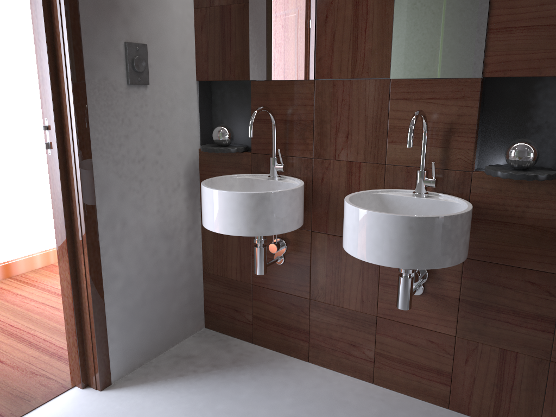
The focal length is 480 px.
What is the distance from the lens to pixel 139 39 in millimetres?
1955

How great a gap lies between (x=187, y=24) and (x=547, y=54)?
1458mm

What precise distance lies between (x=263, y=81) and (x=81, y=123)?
0.76 meters

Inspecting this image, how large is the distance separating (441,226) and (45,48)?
148 centimetres

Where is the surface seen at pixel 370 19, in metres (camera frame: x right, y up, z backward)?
(0.34, 0.69, -1.77)

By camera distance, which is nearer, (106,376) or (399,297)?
(399,297)

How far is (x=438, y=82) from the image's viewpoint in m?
1.69

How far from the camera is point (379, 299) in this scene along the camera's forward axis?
1978 millimetres

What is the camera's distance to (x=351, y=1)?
1.80 metres

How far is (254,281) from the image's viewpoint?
2311 millimetres

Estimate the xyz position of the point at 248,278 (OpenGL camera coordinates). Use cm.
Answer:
(-14, -34, -233)

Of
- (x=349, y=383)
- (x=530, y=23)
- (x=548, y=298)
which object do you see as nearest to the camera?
(x=530, y=23)

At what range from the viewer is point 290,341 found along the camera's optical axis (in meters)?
2.27

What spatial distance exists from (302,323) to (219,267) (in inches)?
20.1

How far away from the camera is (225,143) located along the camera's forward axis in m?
2.20

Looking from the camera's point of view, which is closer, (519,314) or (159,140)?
(519,314)

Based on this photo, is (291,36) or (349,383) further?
(349,383)

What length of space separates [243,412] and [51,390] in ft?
2.70

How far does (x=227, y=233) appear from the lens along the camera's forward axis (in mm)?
1802

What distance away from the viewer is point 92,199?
186cm

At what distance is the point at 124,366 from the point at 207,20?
62.1 inches

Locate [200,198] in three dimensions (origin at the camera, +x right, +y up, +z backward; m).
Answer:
(-0.39, 0.05, -2.40)

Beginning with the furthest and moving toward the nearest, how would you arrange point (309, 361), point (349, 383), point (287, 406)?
point (309, 361), point (349, 383), point (287, 406)
